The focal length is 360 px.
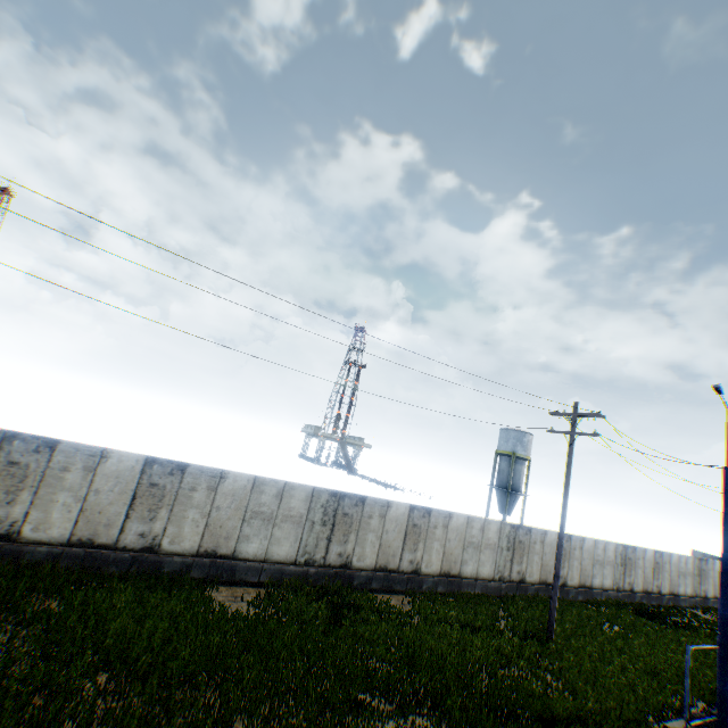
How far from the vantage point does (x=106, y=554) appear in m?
11.3

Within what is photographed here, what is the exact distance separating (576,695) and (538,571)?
406 inches

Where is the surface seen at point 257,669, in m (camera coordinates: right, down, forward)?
(-2.47, 7.09, 8.45)

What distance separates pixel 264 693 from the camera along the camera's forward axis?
7.89 m

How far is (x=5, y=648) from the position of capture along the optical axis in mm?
7492

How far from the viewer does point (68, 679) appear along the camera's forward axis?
22.6 ft

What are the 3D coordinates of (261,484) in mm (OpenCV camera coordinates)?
(-3886, 4531, 13742)

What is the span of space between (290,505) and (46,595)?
721 centimetres

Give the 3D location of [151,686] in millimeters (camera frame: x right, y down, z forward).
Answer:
(-4191, 6371, 7191)

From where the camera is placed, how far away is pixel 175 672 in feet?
25.1

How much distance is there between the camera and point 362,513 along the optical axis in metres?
15.6

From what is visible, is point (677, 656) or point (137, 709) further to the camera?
point (677, 656)

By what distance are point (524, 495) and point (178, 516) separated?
4347 cm

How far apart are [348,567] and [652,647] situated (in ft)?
45.7

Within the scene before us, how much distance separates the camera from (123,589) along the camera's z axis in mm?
9992

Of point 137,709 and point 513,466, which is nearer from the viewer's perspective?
point 137,709

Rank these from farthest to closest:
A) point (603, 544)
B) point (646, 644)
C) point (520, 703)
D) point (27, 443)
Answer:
point (603, 544)
point (646, 644)
point (27, 443)
point (520, 703)

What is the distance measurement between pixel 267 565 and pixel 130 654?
6.27 metres

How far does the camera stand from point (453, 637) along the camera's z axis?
1239cm

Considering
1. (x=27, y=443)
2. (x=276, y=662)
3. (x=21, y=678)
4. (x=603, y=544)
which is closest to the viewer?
(x=21, y=678)

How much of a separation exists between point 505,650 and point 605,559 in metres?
15.5

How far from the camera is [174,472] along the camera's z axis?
12.4 metres

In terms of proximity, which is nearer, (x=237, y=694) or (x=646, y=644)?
(x=237, y=694)
